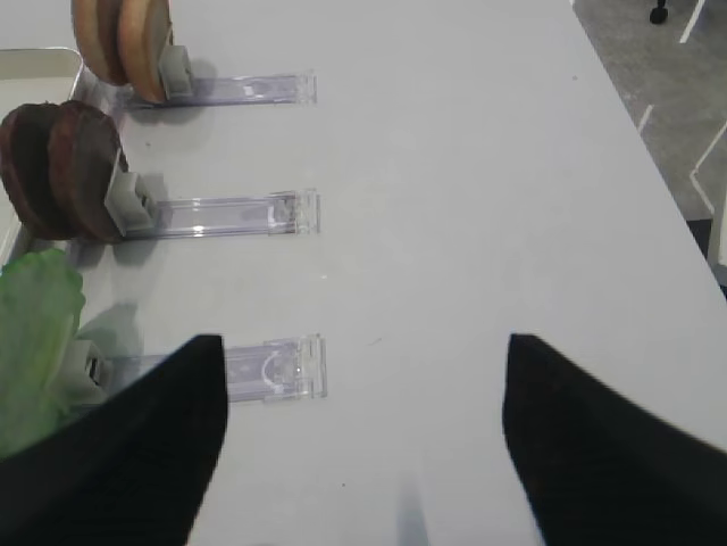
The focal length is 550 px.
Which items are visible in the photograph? The photograph shows round brown and tan pieces, a green leafy item, clear plastic strips, part of a pale tray and a white table, with dark gripper fingers at the lower edge.
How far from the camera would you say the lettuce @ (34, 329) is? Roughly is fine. around 27 centimetres
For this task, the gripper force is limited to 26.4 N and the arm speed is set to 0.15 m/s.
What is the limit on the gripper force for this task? The gripper force is limited to 26.4 N.
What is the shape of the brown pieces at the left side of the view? Round, flat discs.
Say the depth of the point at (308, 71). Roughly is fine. around 51 centimetres
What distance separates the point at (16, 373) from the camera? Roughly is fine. around 25 centimetres
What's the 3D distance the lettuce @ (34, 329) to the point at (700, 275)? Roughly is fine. around 40 centimetres
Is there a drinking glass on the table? No, there is not.
